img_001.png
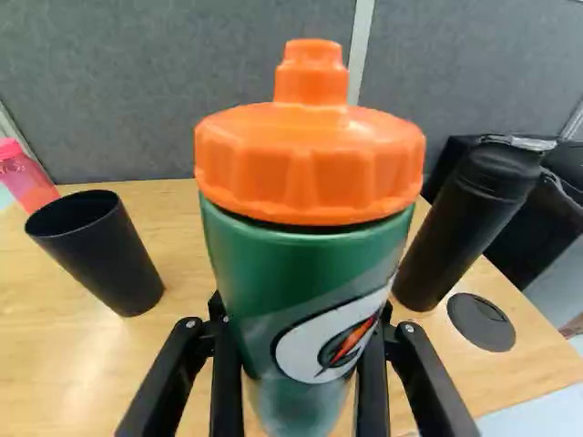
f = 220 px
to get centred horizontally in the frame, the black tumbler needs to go right.
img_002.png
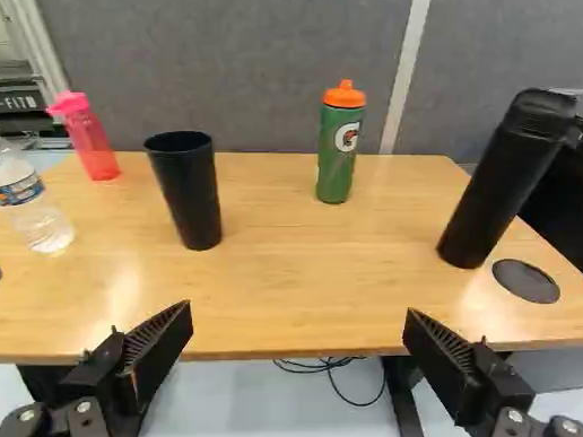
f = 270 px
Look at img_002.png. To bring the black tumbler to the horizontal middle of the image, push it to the right.
